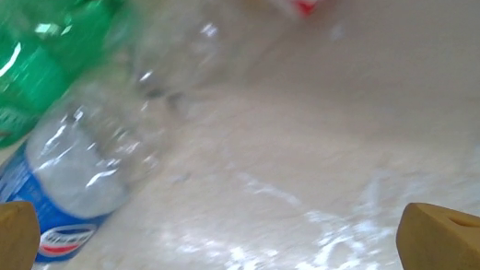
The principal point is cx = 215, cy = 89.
Starting at the gripper's fingertips, how far do you go along each camera axis (x forward, y left, z up) to get to the blue label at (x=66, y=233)? Answer in mm as x, y, z.
[81, 73, -36]

Relative to the gripper's fingertips, what are the x, y and z of the green bottle? Camera axes x forward, y left, z up; units mm.
[71, 94, 47]

